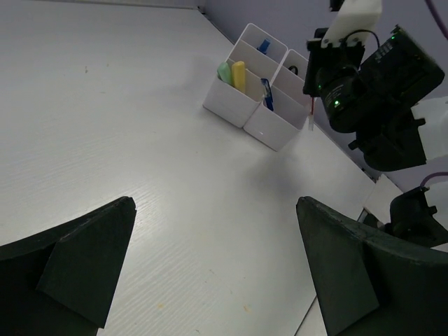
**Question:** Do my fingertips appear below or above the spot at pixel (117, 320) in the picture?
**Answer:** Above

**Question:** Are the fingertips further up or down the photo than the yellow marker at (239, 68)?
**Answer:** Down

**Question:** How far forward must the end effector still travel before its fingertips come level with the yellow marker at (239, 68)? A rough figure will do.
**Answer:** About 36 centimeters

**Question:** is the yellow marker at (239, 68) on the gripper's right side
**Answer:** Yes

